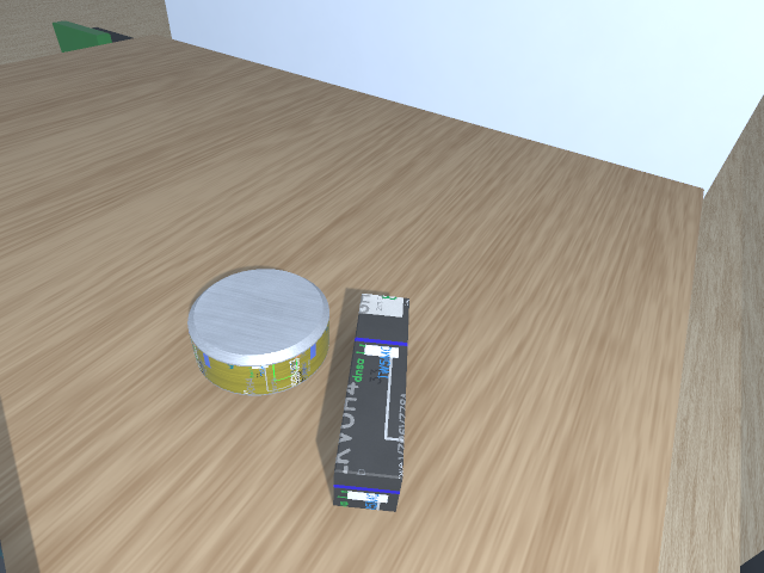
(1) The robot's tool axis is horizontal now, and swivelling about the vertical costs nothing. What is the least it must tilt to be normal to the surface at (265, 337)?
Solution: 90 deg
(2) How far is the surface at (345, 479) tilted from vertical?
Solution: 1 deg
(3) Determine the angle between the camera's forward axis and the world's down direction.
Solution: 50 deg
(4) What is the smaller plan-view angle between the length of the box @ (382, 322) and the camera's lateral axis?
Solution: 86 deg
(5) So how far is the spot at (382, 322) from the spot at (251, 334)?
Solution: 7.8 centimeters
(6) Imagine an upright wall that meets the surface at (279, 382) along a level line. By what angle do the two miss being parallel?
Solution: 0 deg
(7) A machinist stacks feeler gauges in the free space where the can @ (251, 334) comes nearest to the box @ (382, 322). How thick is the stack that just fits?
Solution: 1.8 centimeters
